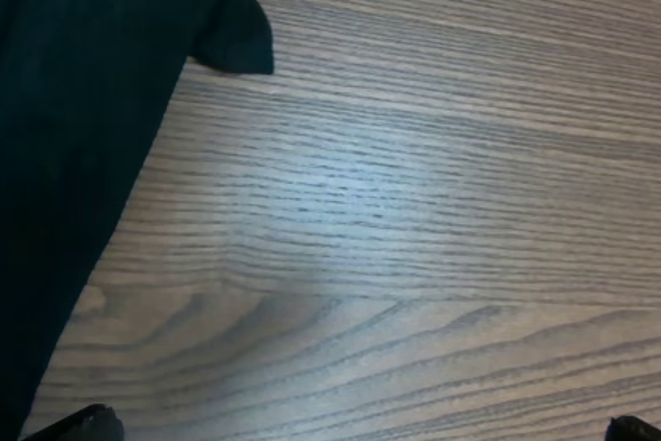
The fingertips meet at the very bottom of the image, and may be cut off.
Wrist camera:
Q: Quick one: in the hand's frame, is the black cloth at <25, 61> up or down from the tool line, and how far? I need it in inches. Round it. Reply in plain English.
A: For the arm to point straight at the black cloth at <25, 61>, its up/down shift in gripper coordinates is 2 in up.
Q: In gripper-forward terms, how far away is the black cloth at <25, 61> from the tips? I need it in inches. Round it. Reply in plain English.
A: Ignoring sideways offset, the black cloth at <25, 61> is ahead of the fingertips along the gripper's pointing direction by 5 in.
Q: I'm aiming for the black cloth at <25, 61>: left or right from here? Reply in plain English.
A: To grasp the black cloth at <25, 61>, the jaws have to slide left.
